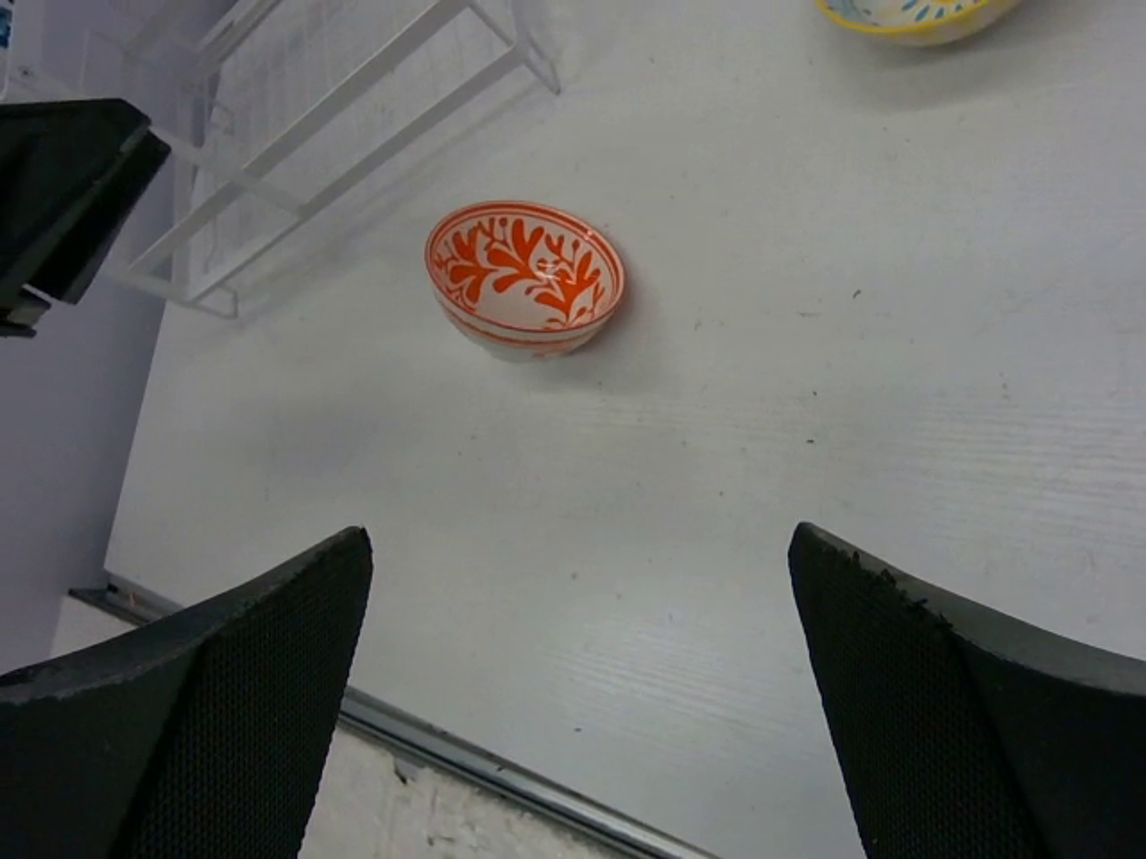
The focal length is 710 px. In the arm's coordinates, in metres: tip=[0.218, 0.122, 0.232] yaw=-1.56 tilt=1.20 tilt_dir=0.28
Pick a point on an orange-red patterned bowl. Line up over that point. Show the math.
Orange-red patterned bowl: at (527, 278)
Going straight down, the gripper lands at: (849, 571)
Offset right in the image ≈ -0.158 m
Offset up in the image ≈ 0.173 m
Image right, in the arm's axes = (cos(yaw), sin(yaw)) = (cos(-1.56), sin(-1.56)) = (0.011, -1.000)
Image up, in the arm's axes = (-sin(yaw), cos(yaw)) = (1.000, 0.011)
Move = offset right × image right + offset up × image up = -0.158 × (0.011, -1.000) + 0.173 × (1.000, 0.011) = (0.171, 0.160) m
Goal = tip + move = (0.218, 0.122) + (0.171, 0.160) = (0.389, 0.282) m
Length of the move = √(0.171² + 0.160²) = 0.234 m
Lined up before moving (within 0.02 m)? 0.234 ≥ 0.02, so no
